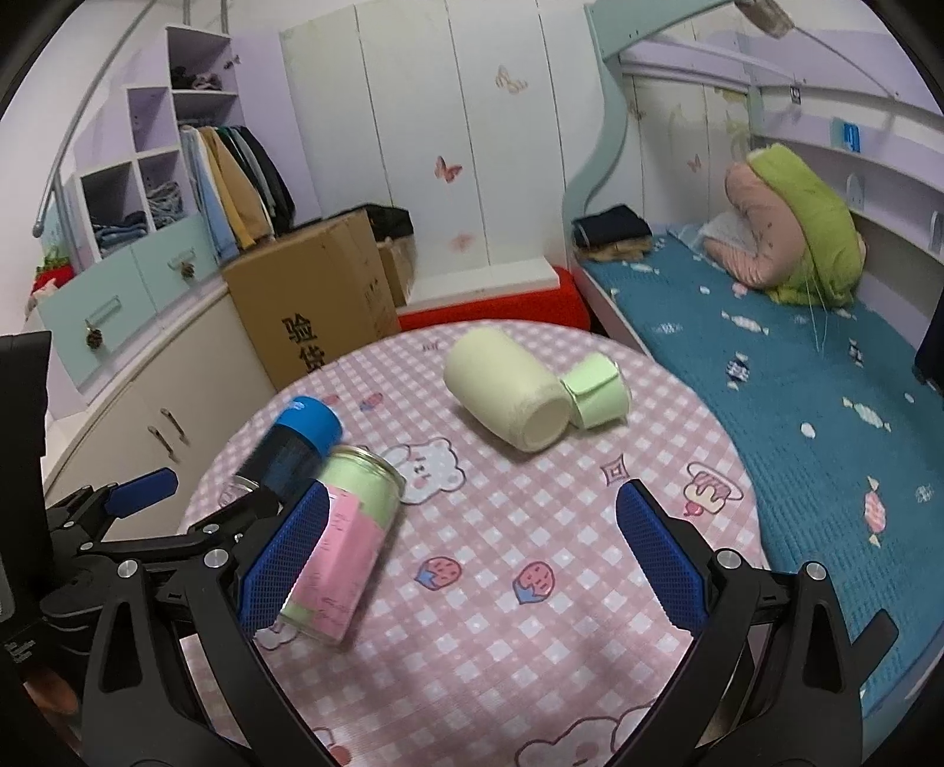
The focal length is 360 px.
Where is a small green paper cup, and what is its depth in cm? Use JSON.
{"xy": [595, 384], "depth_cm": 28.0}
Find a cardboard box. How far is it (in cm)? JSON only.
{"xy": [310, 294], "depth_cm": 99.7}
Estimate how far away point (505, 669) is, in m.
0.165
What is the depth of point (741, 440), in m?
0.569
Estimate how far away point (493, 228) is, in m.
1.601
